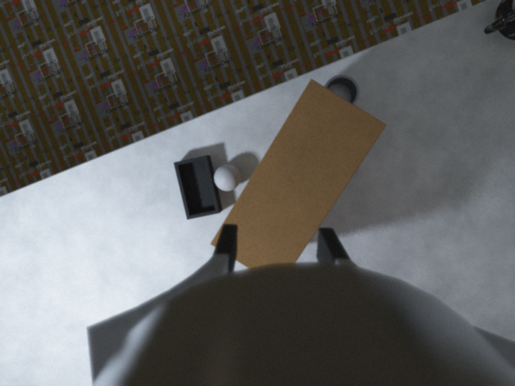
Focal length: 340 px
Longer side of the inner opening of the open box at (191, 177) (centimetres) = 8
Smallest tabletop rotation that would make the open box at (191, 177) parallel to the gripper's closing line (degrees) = 76
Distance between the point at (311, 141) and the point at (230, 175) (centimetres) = 18
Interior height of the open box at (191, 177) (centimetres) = 2
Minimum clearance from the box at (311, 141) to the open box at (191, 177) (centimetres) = 2
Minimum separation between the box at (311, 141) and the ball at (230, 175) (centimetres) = 2
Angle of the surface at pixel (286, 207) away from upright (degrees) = 90
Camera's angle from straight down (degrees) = 8
